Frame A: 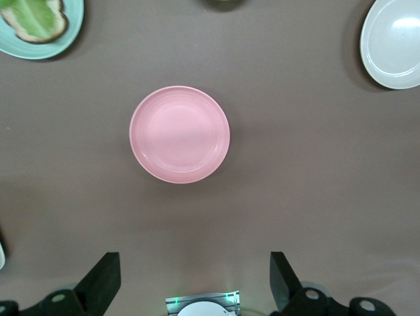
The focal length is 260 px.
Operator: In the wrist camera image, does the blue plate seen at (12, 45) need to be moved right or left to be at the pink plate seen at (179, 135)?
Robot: right
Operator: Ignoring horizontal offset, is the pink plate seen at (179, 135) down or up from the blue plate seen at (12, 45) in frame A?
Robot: down
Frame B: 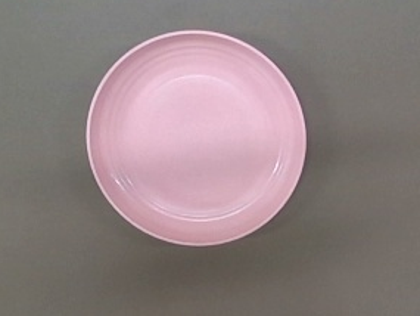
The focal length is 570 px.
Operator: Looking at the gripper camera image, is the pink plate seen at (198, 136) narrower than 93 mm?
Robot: no
